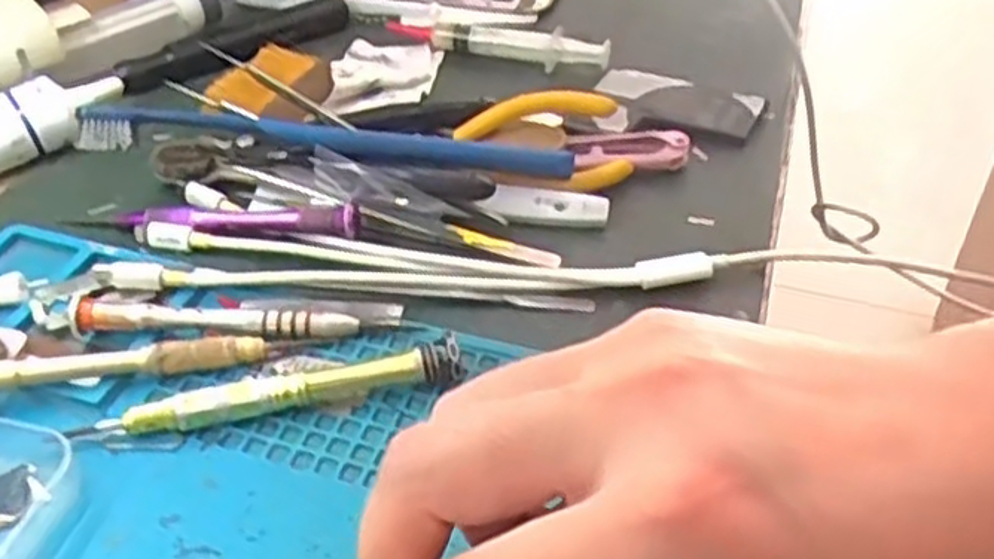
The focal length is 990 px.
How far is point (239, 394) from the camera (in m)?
0.300
